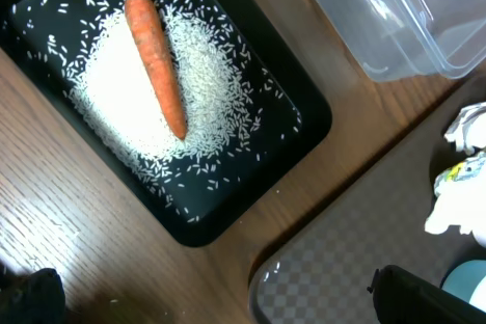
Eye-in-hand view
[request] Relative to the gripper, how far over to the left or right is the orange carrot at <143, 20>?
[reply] 6.1 centimeters to the left.
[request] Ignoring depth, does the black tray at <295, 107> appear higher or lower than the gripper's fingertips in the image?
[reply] Higher.
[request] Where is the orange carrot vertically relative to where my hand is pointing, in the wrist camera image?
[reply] 5.8 centimeters up.
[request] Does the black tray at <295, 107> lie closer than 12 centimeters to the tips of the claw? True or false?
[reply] False.
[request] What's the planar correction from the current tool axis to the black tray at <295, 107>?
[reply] 8.0 centimeters to the right, then 2.6 centimeters down.
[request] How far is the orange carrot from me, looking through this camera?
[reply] About 28.1 centimeters.
